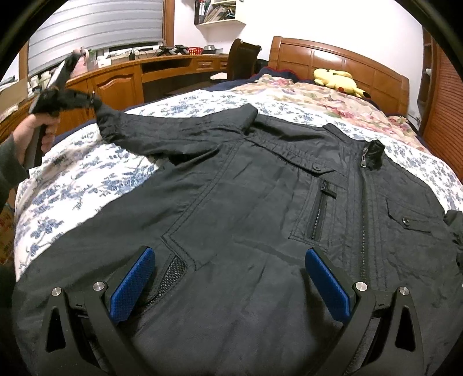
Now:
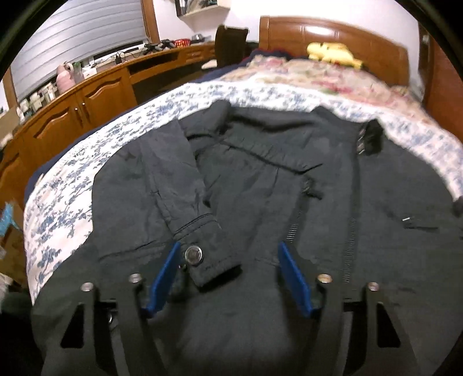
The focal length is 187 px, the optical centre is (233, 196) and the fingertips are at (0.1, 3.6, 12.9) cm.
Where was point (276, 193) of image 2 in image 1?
[297, 187]
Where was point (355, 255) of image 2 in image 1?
[367, 246]
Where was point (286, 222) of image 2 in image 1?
[307, 212]
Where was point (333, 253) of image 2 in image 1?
[348, 242]
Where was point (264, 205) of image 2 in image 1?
[287, 196]
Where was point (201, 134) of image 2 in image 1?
[229, 129]
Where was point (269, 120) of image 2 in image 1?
[287, 129]
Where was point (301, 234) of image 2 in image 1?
[320, 223]
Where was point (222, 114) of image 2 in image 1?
[250, 116]
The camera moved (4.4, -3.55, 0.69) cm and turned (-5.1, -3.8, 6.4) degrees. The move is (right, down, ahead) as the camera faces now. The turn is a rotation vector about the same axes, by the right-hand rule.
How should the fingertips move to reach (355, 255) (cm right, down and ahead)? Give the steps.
In image 1: (367, 246)
Lens distortion: too large to triangulate
Depth ~ 15.1 cm
Right of the camera ~ 12.3 cm
Down from the camera ~ 5.9 cm
From the fingertips = (right, down, depth) - fingertips = (12.3, 5.9, 15.1) - (0.1, 3.6, 12.9) = (12.2, 2.3, 2.2) cm
Is that point where the fingertips would close? no
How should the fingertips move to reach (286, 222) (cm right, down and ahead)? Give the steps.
In image 1: (307, 212)
Lens distortion: too large to triangulate
Depth ~ 18.1 cm
Right of the camera ~ 5.4 cm
Down from the camera ~ 2.6 cm
From the fingertips = (right, down, depth) - fingertips = (5.4, 2.6, 18.1) - (0.1, 3.6, 12.9) = (5.3, -1.0, 5.2) cm
Is that point where the fingertips would close? no
